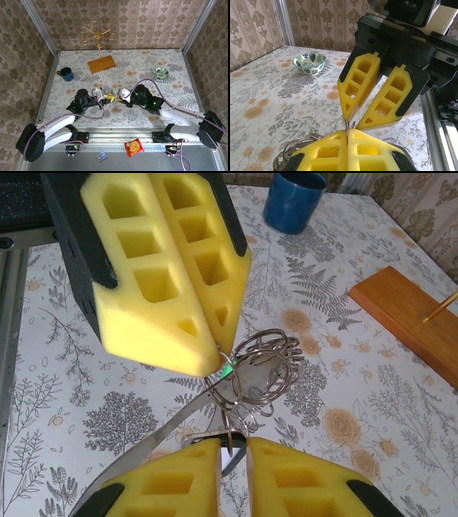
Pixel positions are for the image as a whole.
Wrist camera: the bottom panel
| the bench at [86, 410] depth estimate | 25 cm |
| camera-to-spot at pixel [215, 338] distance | 8 cm |
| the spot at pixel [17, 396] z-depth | 25 cm |
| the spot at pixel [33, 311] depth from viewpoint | 30 cm |
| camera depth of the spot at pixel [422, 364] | 38 cm |
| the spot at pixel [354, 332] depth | 39 cm |
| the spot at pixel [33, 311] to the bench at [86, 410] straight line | 14 cm |
